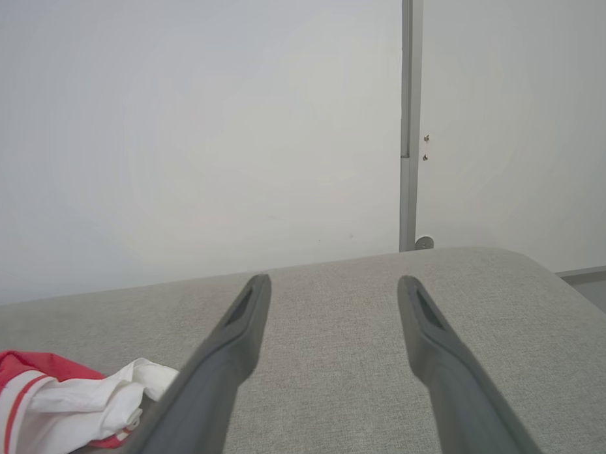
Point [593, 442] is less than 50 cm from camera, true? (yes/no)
yes
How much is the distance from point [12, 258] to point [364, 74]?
about 71.9 cm
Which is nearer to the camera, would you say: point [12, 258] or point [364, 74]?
point [364, 74]
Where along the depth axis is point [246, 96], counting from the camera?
about 51.9 cm
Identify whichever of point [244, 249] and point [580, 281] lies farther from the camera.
point [580, 281]
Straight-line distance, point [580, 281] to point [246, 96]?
about 91.9 cm
